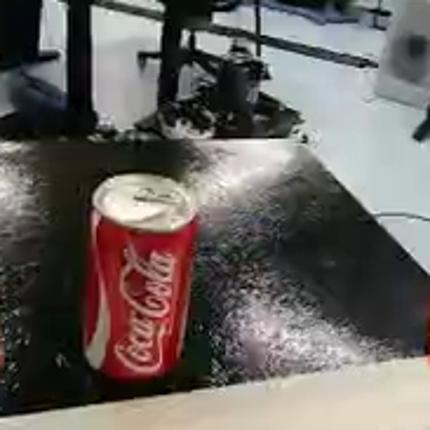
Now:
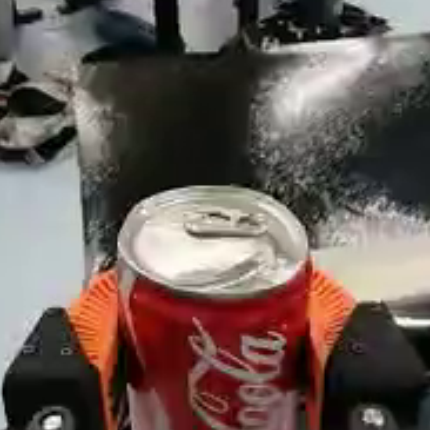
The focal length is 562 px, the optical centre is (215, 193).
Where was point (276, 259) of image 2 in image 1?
moved
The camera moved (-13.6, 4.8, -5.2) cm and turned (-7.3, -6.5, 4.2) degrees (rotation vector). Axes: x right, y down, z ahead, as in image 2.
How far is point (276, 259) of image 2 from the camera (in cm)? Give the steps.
Same point in image 1: it moved, so can't triangulate
Depth by eye ~ 15.4 cm
